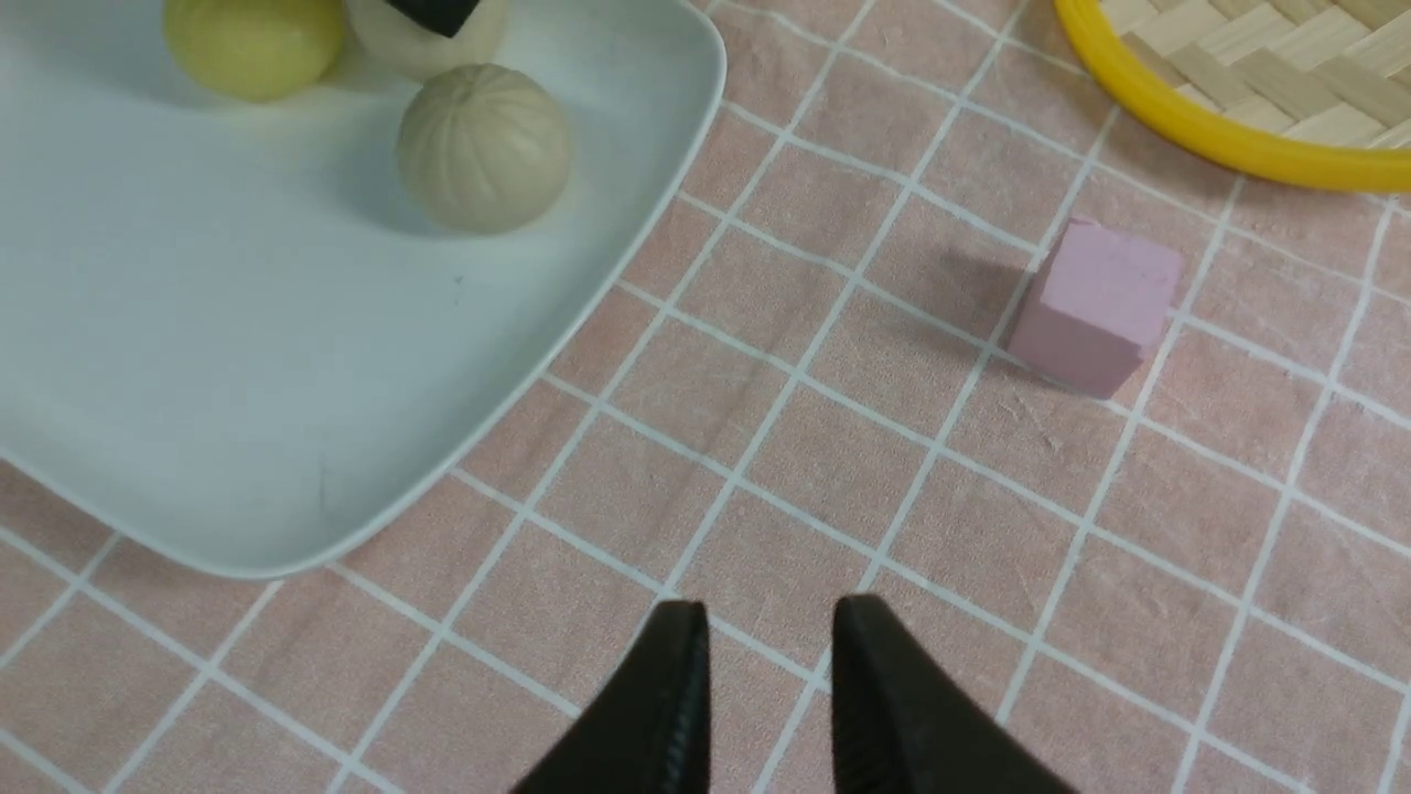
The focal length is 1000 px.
### Starting from the middle of the photo, should the arm slide right or left to touch the pink cube located at x=1089, y=326?
right

### Turned upside down by a half turn, would the image show the pink cube located at x=1089, y=326 in its right half?
no

